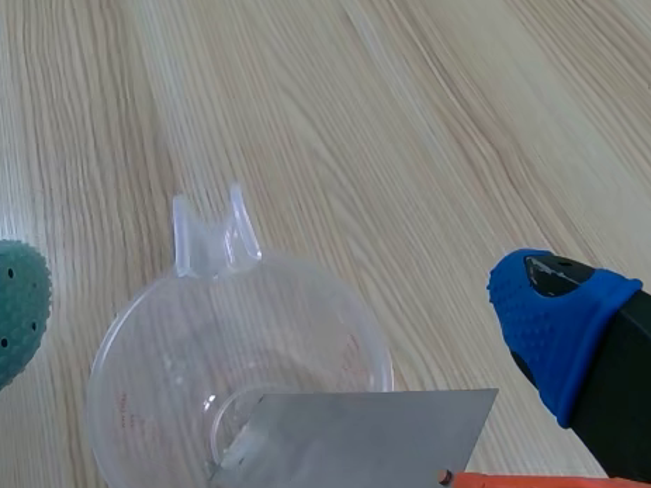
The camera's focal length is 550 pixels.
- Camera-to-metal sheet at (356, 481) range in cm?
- 13.8cm
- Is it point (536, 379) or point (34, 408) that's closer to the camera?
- Point (536, 379)
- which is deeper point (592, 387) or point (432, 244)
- Point (432, 244)
